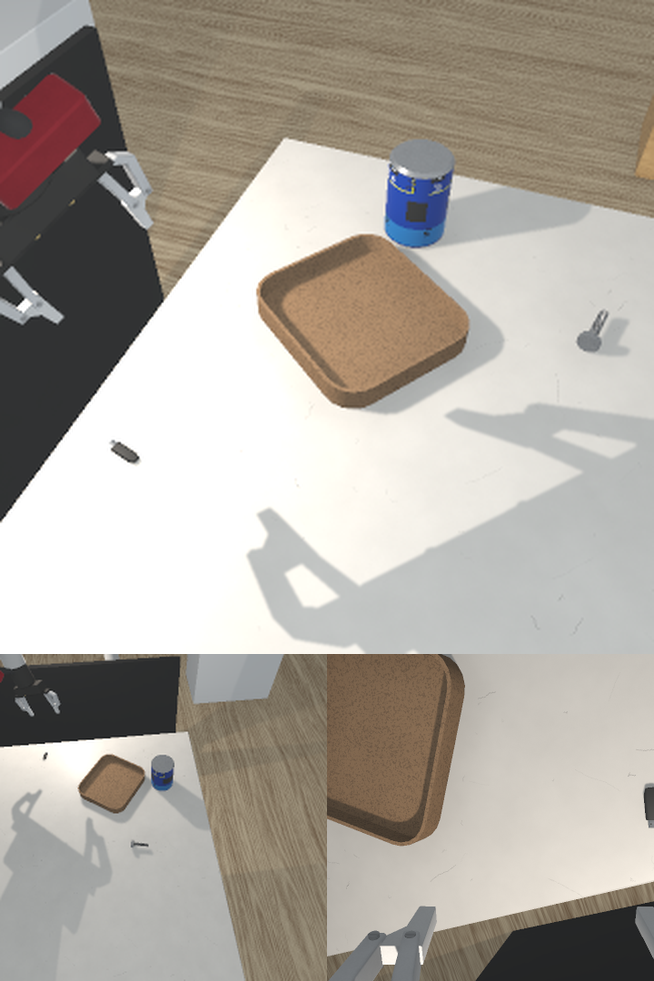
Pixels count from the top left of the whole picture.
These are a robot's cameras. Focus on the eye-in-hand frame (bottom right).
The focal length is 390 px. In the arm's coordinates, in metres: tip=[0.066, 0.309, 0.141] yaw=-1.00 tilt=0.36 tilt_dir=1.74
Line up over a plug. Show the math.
Plug: pixel (651, 807)
Where the gripper would land: (592, 831)
Offset right in the image: about 0.049 m
Offset up in the image: about 0.026 m
Image right, in the arm's axes = (cos(yaw), sin(yaw)) = (cos(-1.00), sin(-1.00)) = (0.540, -0.841)
Image up, in the arm's axes = (-sin(yaw), cos(yaw)) = (0.841, 0.540)
Move = offset right * image right + offset up * image up = 0.049 * (0.540, -0.841) + 0.026 * (0.841, 0.540) = (0.048, -0.027) m
Goal = tip + move = (0.066, 0.309) + (0.048, -0.027) = (0.114, 0.282) m
Length of the move = sqrt(0.048^2 + (-0.027)^2) = 0.055 m
Already lined up (within 0.02 m)? 0.055 >= 0.02, so no
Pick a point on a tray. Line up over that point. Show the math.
Tray: pixel (377, 740)
Where the gripper would land: (592, 831)
Offset right in the image: about -0.229 m
Offset up in the image: about 0.084 m
Image right, in the arm's axes = (cos(yaw), sin(yaw)) = (cos(-1.00), sin(-1.00)) = (0.540, -0.841)
Image up, in the arm's axes = (-sin(yaw), cos(yaw)) = (0.841, 0.540)
Move = offset right * image right + offset up * image up = -0.229 * (0.540, -0.841) + 0.084 * (0.841, 0.540) = (-0.053, 0.238) m
Goal = tip + move = (0.066, 0.309) + (-0.053, 0.238) = (0.013, 0.547) m
Length of the move = sqrt((-0.053)^2 + 0.238^2) = 0.244 m
Already lined up (within 0.02 m)? 0.244 >= 0.02, so no
